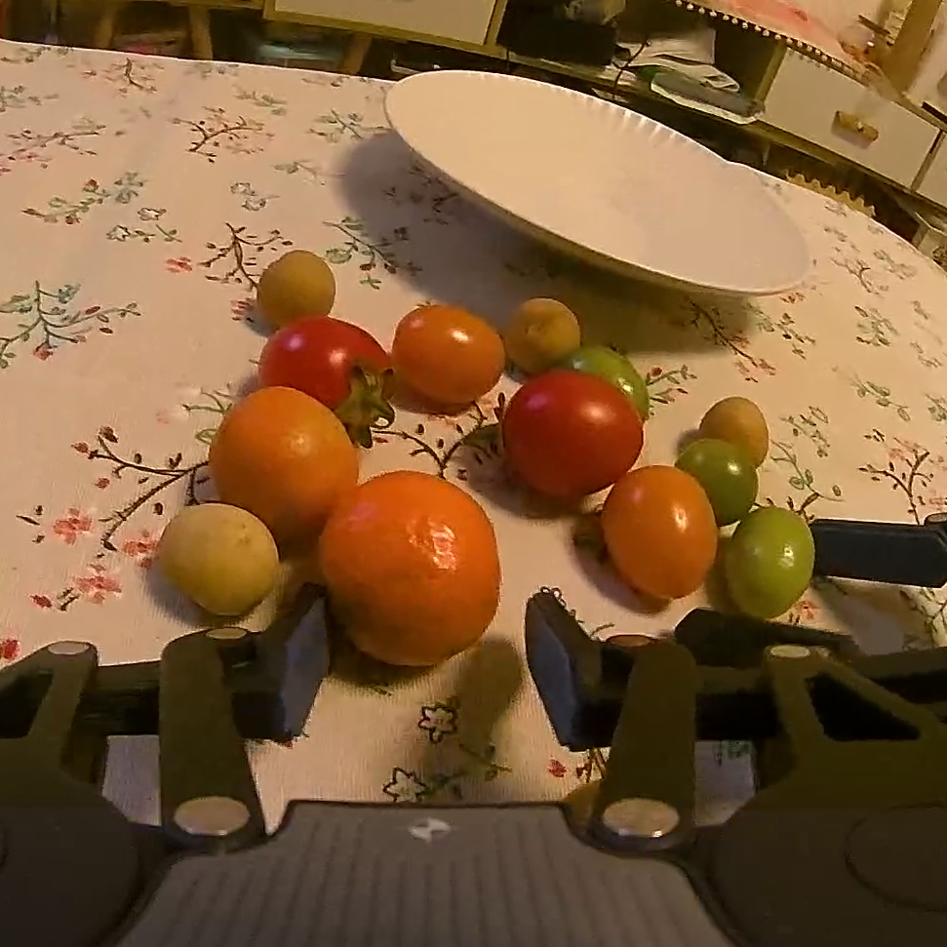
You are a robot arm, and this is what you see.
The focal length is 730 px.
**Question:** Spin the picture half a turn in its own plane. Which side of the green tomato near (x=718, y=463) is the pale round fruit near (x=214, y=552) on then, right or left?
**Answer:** right

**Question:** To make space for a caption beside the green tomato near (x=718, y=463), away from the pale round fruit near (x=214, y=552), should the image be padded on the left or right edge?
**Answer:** right

